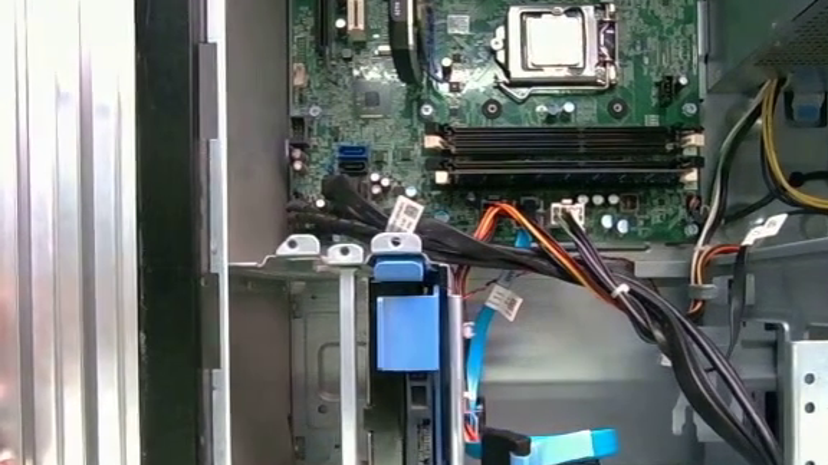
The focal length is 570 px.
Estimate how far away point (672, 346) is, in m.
0.264
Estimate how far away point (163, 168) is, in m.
0.180
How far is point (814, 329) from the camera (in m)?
0.233
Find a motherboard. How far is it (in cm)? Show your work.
Position in the image: (462, 82)
Edges: (291, 100), (699, 100)
Size in the image = 699 - 291 = 408 px
Physical size ≈ 24.4 cm
Distance = focal length * physical size / size in the image = 570 * 24.4 / 408 = 34.1 cm
